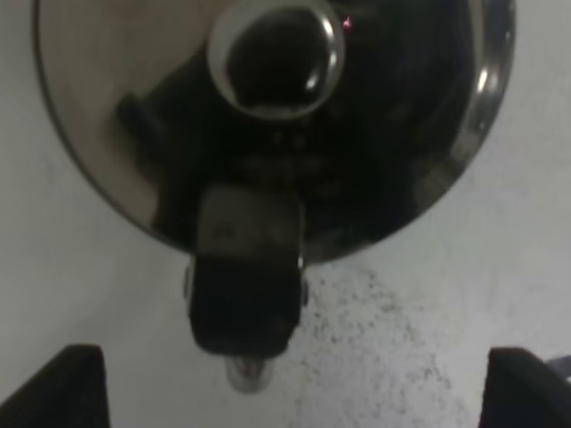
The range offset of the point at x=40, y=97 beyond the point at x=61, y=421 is 11 centimeters.
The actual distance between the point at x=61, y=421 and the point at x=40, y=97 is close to 13 centimeters.
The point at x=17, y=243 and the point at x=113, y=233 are 3 centimeters apart.
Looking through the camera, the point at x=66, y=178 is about 21 centimeters away.
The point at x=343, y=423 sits 23 centimeters from the camera.
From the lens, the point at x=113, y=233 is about 21 centimeters away.
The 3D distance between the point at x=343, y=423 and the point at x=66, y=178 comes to 11 centimeters.
